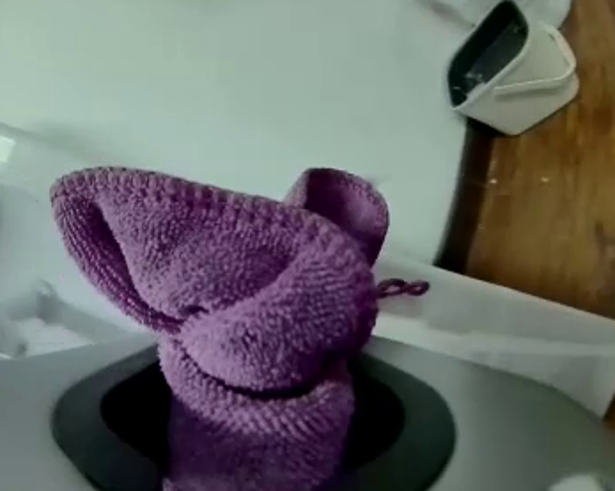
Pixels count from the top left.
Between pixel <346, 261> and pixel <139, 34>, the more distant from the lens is pixel <139, 34>.
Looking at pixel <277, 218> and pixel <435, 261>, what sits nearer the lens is pixel <277, 218>.
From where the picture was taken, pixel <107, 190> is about 58 millimetres away.
